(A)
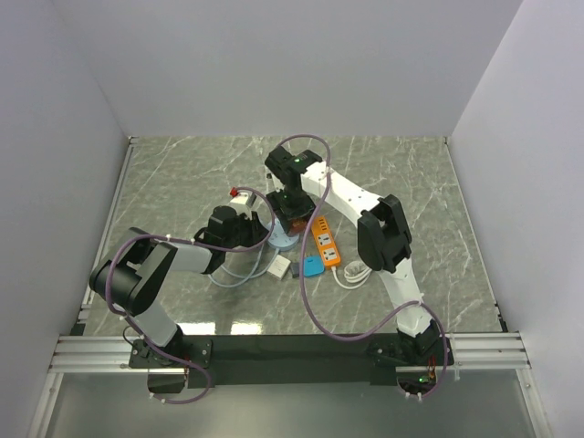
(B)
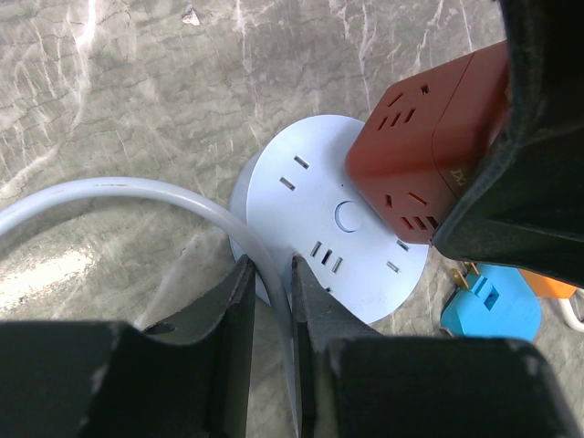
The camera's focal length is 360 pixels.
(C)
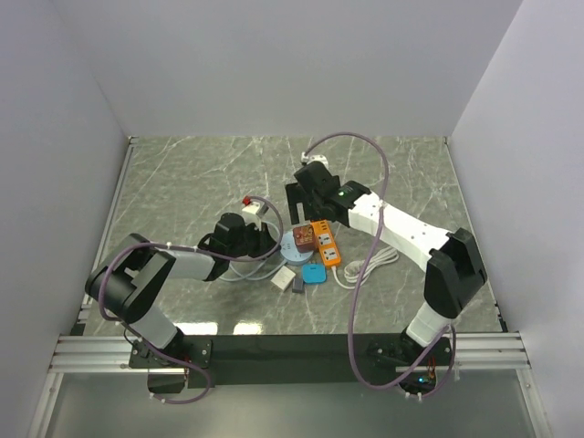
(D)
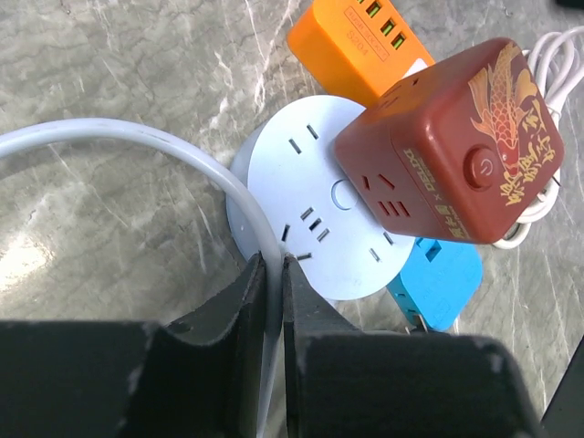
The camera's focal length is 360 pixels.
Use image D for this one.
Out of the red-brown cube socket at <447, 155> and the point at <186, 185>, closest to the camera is the red-brown cube socket at <447, 155>.
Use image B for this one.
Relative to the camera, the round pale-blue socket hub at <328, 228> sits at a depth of 16.2 centimetres.
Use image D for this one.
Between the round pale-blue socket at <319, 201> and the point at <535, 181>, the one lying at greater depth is the round pale-blue socket at <319, 201>.
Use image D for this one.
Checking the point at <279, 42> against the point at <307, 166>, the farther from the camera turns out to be the point at <279, 42>.
